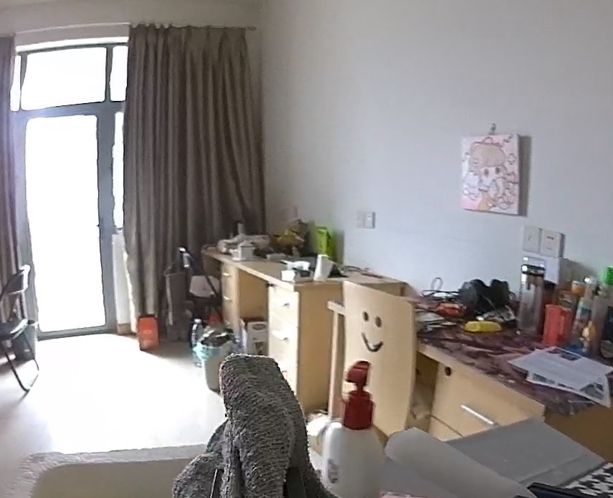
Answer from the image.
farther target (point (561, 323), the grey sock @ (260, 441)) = Point (561, 323)
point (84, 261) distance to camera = 3.5 meters
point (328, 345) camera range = 1.9 meters
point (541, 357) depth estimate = 1.0 meters
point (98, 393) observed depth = 2.3 meters
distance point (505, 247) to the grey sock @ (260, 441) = 1.6 meters
